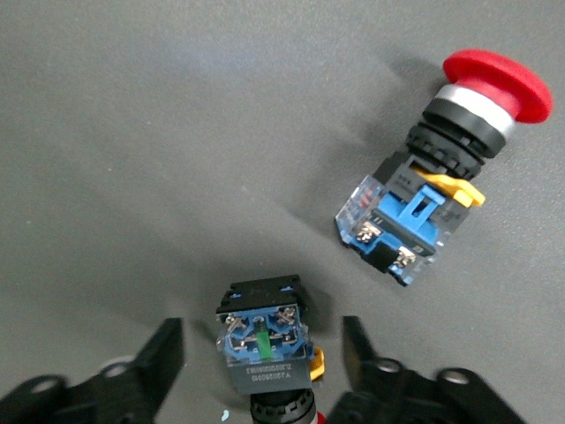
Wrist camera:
which nearer the blue-bodied switch near (263, 336) or the red button near (440, 167): the red button
the surface at (77, 102) z-depth: 14.6 cm
Euclidean distance the red button near (440, 167) to the blue-bodied switch near (263, 336): 9.1 cm
the surface at (455, 137) camera depth: 11.4 cm
distance between the surface at (77, 102) and the surface at (417, 283): 17.0 cm
the surface at (321, 355) z distance from camera: 15.0 cm
line length the surface at (117, 163) to the surface at (539, 37): 18.0 cm
the surface at (117, 163) camera range: 15.1 cm
